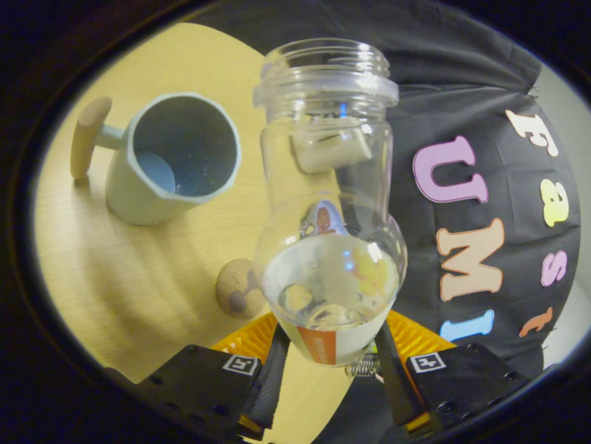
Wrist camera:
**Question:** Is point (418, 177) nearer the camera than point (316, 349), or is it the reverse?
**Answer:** point (316, 349)

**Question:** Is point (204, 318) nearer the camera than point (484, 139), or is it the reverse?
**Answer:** point (204, 318)

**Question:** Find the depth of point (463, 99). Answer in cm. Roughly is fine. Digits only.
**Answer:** 55

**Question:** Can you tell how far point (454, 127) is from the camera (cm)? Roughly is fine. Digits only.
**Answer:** 60

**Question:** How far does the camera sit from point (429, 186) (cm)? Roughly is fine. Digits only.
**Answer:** 68

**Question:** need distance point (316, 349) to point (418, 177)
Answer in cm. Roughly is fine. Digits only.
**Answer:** 83

